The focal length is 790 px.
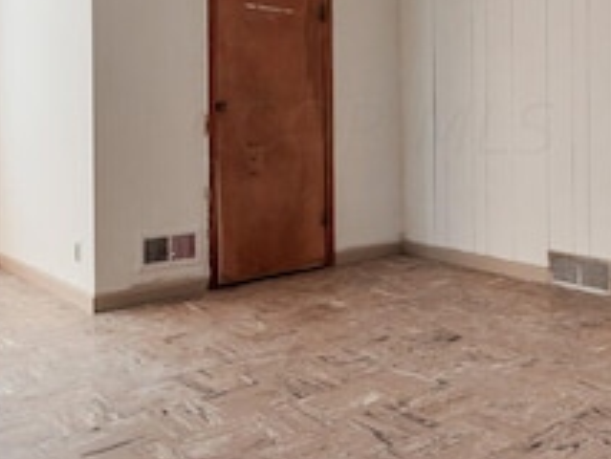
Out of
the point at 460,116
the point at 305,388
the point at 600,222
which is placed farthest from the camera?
the point at 460,116

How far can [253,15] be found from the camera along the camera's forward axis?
475 cm

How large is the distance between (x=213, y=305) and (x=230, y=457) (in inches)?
74.3

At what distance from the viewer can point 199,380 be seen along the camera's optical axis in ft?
10.8

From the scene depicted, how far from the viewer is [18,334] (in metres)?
4.01

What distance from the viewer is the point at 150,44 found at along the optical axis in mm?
4339

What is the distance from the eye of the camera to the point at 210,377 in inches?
131

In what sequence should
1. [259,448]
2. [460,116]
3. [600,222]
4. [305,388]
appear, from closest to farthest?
[259,448]
[305,388]
[600,222]
[460,116]

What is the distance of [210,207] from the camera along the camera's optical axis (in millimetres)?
4717

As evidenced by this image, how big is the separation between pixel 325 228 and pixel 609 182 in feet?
6.09

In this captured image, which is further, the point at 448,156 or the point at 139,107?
the point at 448,156

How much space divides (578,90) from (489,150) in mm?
755

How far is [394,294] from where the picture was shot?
15.0 feet

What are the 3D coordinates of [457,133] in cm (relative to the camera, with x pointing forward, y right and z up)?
(510, 101, 64)

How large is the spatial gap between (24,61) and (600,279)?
3.66 metres

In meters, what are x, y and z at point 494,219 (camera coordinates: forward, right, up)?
(4.93, 1.21, 0.08)

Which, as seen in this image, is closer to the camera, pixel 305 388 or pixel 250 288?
pixel 305 388

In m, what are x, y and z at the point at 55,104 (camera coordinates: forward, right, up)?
(4.59, -1.41, 0.73)

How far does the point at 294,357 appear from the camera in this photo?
3540 mm

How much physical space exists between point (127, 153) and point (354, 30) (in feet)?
5.96

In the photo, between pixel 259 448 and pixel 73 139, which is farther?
pixel 73 139

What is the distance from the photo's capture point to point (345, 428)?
2.79 meters

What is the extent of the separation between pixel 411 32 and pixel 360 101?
0.62m
